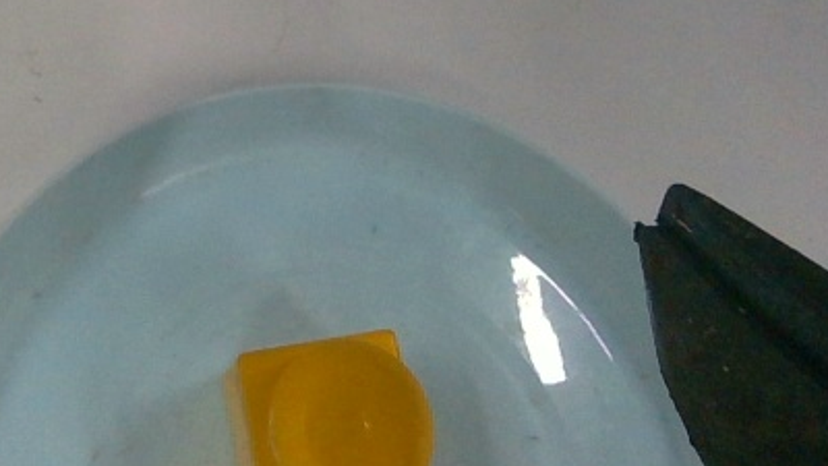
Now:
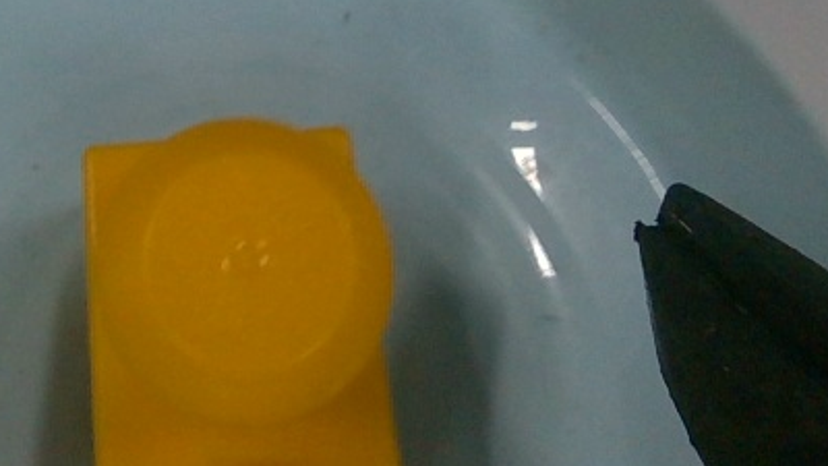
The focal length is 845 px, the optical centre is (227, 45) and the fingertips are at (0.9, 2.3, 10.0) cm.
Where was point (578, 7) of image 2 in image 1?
[532, 213]
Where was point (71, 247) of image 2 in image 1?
[205, 411]
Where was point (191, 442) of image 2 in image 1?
out of view
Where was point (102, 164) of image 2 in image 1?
[251, 364]
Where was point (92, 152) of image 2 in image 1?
[243, 356]
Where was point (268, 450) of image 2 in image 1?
out of view
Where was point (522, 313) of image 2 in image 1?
[514, 435]
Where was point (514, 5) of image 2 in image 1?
[486, 211]
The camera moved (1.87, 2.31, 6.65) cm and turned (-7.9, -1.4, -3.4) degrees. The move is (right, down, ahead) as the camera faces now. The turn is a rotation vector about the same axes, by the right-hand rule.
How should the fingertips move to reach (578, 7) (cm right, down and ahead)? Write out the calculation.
Match in image 1: (532, 213)
Lens distortion: small
Without the rotation = (532, 213) rotated by (7.9, 1.4, 3.4) degrees = (542, 113)
Disparity in y = 113 − 7 = 106 px
Pixels from centre = 113 − 45 = 68 px
Depth = (focal length × move down − pixels from centre × move ahead) / disparity = (845 × 2.31 − 68 × 6.65) / 106 = (1951.95 − 452.2) / 106 = 1499.75 / 106 = 14.1 cm
Right of the camera = (x − centre x) × depth / focal length = (578 − 227) × 14.1 / 845 = 5.9 cm
Down from the camera = (y − centre y) × depth / focal length = (7 − 45) × 14.1 / 845 = -0.6 cm
From the fingertips = (right, down, depth) − fingertips = (5.9, -0.6, 14.1) − (0.9, 2.3, 10.0) = (5.0, -2.9, 4.1) cm
Would the fingertips close on that exact spot? no
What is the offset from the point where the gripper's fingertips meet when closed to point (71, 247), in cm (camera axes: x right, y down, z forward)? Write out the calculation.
Match in image 1: (205, 411)
Lens distortion: small
Without the rotation = (205, 411) rotated by (7.9, 1.4, 3.4) degrees = (209, 278)
Disparity in x = 209 − 71 = 138 px
Pixels from centre = 209 − 227 = -18 px
Depth = (focal length × move right − pixels from centre × move ahead) / disparity = (845 × 1.87 − (-18) × 6.65) / 138 = (1580.15 − (-119.7)) / 138 = 1699.85 / 138 = 12.3 cm
Right of the camera = (x − centre x) × depth / focal length = (71 − 227) × 12.3 / 845 = -2.3 cm
Down from the camera = (y − centre y) × depth / focal length = (247 − 45) × 12.3 / 845 = 2.9 cm
From the fingertips = (right, down, depth) − fingertips = (-2.3, 2.9, 12.3) − (0.9, 2.3, 10.0) = (-3.2, 0.6, 2.3) cm
Would the fingertips close on that exact spot? no
